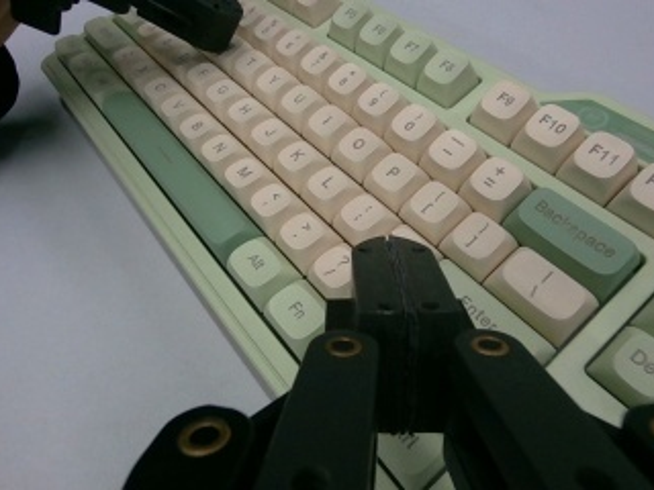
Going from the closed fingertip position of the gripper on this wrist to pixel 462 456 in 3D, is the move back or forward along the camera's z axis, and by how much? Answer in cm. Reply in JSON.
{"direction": "back", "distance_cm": 4.7}

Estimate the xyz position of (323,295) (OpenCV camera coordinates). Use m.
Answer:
(-0.001, 0.016, 0.141)

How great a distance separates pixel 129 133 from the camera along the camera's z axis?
20.0 centimetres

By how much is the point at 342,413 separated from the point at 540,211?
0.103m

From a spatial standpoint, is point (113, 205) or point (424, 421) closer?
point (424, 421)

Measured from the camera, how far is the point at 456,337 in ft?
0.229

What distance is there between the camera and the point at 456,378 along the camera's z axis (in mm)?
66

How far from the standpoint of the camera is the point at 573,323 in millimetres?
118

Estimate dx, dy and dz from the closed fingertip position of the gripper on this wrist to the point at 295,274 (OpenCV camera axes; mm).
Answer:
(-25, 3, 34)

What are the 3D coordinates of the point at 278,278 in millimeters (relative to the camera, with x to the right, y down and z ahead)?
(-15, 11, 145)

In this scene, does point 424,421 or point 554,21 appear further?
point 554,21

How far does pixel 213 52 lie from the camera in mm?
200

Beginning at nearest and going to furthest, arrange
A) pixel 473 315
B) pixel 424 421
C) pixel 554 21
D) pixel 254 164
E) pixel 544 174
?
pixel 424 421 < pixel 473 315 < pixel 544 174 < pixel 254 164 < pixel 554 21

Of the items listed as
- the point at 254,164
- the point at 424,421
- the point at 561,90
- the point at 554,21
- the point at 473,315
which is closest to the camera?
the point at 424,421

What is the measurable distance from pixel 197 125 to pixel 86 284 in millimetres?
83

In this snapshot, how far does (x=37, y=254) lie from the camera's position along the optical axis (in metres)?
0.210

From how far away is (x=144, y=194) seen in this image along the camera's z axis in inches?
7.27

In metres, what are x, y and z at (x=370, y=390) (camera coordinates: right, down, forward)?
(0.006, 0.020, 0.060)

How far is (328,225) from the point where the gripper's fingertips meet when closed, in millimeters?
48

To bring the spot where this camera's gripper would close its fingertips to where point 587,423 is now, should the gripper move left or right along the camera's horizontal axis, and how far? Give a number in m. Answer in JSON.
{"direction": "right", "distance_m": 0.017}

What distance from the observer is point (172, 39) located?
0.749 ft

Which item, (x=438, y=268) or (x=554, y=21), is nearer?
(x=438, y=268)

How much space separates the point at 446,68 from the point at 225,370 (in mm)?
139

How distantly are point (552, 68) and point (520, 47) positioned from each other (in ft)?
0.072

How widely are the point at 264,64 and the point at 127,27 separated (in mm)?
101

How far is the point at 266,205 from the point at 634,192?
117mm

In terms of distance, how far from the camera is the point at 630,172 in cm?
13.2
